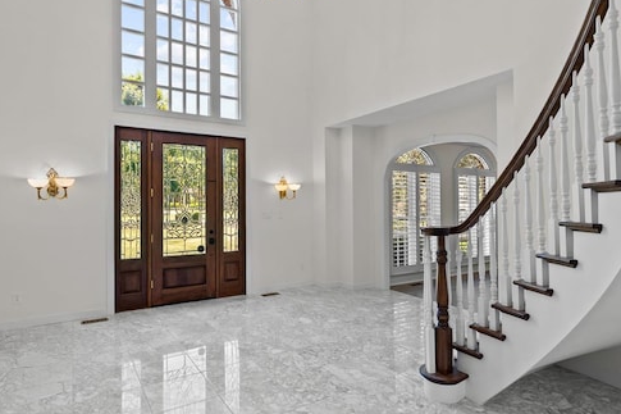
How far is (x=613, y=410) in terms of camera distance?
2780 mm

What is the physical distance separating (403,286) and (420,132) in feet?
8.98

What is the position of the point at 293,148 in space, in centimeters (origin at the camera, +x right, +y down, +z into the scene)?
(-30, -102, 656)

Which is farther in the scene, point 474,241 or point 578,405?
point 474,241

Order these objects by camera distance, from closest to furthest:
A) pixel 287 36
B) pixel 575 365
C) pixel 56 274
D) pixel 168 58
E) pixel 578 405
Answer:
pixel 578 405 → pixel 575 365 → pixel 56 274 → pixel 168 58 → pixel 287 36

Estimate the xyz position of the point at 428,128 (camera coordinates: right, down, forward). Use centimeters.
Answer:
(175, -117, 577)

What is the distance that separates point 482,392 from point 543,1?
346 cm

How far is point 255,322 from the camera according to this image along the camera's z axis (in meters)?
4.71

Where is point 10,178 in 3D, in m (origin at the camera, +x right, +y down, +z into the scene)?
(-3.57, -0.34, 4.38)

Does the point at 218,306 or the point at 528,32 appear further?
the point at 218,306

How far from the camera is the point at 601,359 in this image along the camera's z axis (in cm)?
322

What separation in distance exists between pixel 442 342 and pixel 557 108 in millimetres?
1726

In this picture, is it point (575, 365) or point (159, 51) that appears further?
point (159, 51)

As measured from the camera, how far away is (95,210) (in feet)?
16.1

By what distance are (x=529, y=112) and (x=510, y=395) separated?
2.50 m

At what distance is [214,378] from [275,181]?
367cm

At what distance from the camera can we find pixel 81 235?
4.81m

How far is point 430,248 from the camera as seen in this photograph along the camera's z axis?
2932 millimetres

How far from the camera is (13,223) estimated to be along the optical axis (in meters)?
4.41

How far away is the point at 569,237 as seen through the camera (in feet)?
6.86

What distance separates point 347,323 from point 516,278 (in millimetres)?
2533

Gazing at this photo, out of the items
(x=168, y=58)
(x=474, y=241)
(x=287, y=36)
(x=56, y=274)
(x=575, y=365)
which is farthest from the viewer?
(x=474, y=241)

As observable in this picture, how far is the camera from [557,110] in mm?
2259
